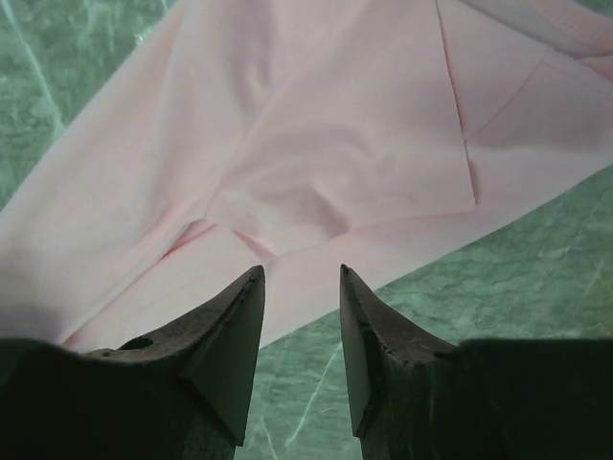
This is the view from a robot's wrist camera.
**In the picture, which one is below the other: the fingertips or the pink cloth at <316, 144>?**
the fingertips

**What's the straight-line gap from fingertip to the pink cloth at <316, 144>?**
approximately 10.8 centimeters

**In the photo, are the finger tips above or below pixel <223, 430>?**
above

